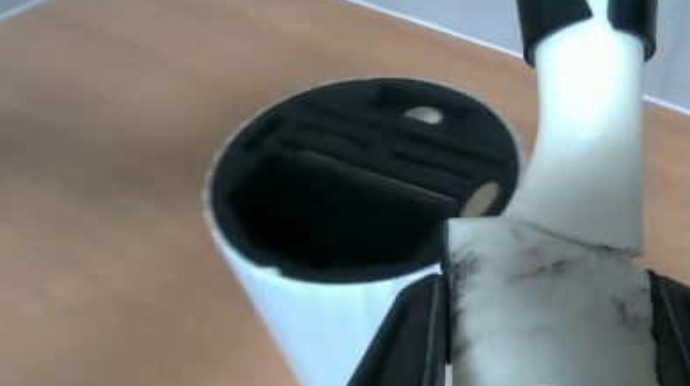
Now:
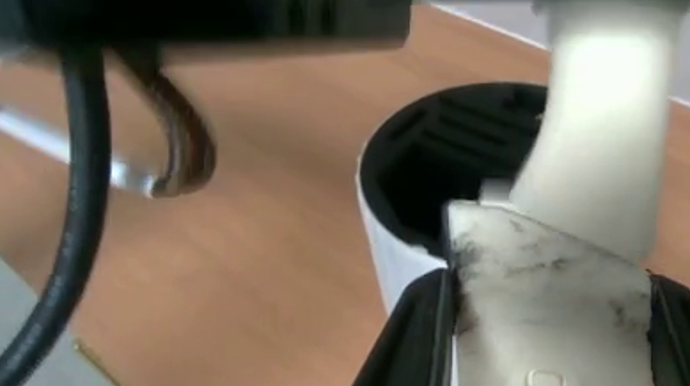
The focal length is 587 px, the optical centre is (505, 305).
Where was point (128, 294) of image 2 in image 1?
[13, 332]
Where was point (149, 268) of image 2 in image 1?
[37, 301]
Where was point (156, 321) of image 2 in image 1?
[46, 358]
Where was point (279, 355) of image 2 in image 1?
[181, 381]
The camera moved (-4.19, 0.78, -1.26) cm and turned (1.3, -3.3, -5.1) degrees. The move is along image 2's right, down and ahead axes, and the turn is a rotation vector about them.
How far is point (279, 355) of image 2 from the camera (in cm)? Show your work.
Match in image 1: (181, 381)
Lens distortion: small
With the camera's turn undone = (181, 381) rotated by (-1.3, 3.3, 5.1) degrees = (217, 365)
Parallax in x = 217 - 279 = -62 px
Pixels from centre = 217 - 505 = -288 px
Depth = (focal length * move right - pixels from centre * move ahead) / parallax = (587 * (-4.19) - (-288) * (-1.26)) / (-62) = (-2459.53 - 362.88) / (-62) = -2822.41 / (-62) = 45.5 cm
